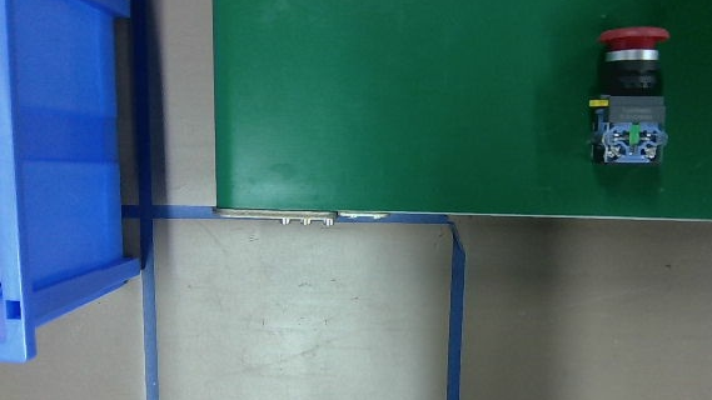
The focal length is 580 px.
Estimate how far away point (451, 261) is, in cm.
44.8
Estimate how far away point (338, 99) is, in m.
0.366
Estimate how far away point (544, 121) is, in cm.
36.6
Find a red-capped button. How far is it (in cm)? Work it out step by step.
Location: (630, 38)
Endpoints: (600, 40), (668, 36)
Size in the image = sqrt((668 - 600)^2 + (40 - 36)^2) = 68 px
Actual size ≈ 3.8 cm
Depth = focal length * actual size / size in the image = 580 * 3.8 / 68 = 32.4 cm
